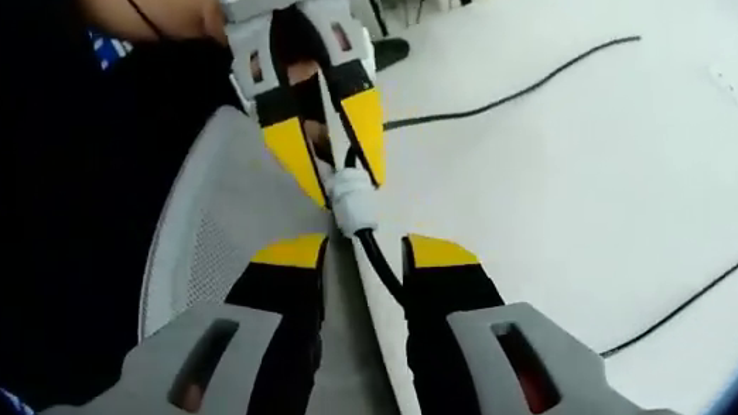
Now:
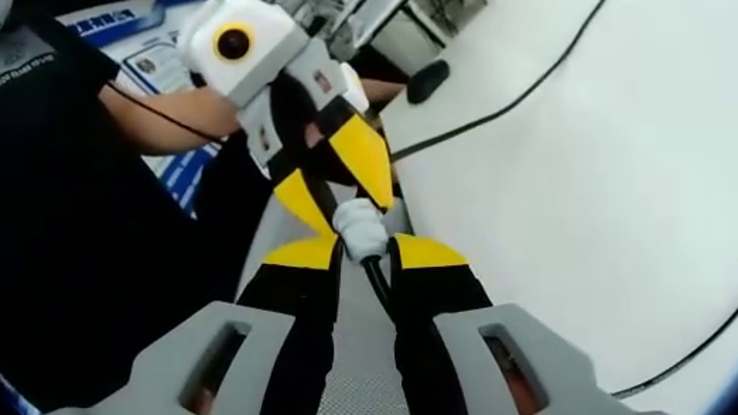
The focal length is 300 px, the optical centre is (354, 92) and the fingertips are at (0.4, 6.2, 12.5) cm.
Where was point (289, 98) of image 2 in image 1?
[295, 35]
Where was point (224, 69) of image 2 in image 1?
out of view
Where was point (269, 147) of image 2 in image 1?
[261, 80]
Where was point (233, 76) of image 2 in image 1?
out of view
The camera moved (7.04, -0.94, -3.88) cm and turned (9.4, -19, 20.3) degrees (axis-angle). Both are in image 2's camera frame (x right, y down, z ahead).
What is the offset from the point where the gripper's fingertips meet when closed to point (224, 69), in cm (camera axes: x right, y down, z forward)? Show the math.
Match in image 1: out of view, so can't triangulate
Estimated depth ≈ 18.7 cm
Right of the camera ≈ -8.7 cm
Down from the camera ≈ -1.5 cm
Offset = (right, down, depth) − fingertips = (-8.7, -1.5, 18.7) − (0.4, 6.2, 12.5) = (-9.1, -7.7, 6.2) cm
Between the fingers? no
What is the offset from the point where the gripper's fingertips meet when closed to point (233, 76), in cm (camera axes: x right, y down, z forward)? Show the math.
Match in image 1: out of view, so can't triangulate
Estimated depth ≈ 19.1 cm
Right of the camera ≈ -8.1 cm
Down from the camera ≈ -1.1 cm
Offset = (right, down, depth) − fingertips = (-8.1, -1.1, 19.1) − (0.4, 6.2, 12.5) = (-8.5, -7.3, 6.6) cm
Between the fingers? no
